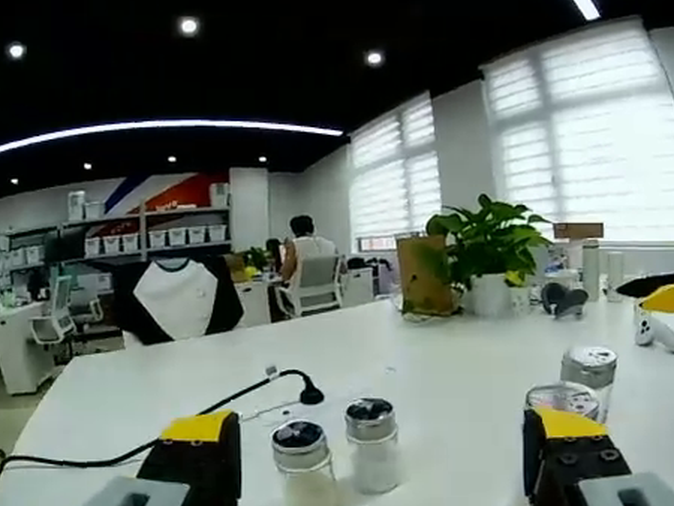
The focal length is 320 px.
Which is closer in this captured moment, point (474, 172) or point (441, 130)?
point (474, 172)

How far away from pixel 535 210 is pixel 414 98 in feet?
6.442

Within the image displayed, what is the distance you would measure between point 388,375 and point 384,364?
5.6 centimetres

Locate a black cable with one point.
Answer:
(217, 407)

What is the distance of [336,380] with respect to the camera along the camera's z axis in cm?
52.0

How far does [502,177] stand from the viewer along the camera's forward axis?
2378mm

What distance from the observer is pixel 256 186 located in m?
5.187

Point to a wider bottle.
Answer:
(550,406)

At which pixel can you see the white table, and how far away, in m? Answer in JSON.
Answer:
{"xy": [465, 355], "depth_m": 0.564}

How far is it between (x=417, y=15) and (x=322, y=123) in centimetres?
234.6

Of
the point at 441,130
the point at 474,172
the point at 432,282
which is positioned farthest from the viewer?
the point at 441,130

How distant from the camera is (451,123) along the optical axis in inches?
109.59

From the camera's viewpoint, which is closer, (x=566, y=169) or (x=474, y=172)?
(x=566, y=169)

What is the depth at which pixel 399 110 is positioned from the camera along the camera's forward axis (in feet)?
11.514

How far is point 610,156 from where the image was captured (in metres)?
1.537

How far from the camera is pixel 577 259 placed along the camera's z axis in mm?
1404

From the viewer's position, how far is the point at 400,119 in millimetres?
3501

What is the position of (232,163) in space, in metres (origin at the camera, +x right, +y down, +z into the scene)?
(-1.785, -1.503, 4.982)

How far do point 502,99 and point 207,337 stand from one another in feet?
9.274

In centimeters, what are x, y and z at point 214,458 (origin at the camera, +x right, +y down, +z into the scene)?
(-3.9, 5.9, 7.4)
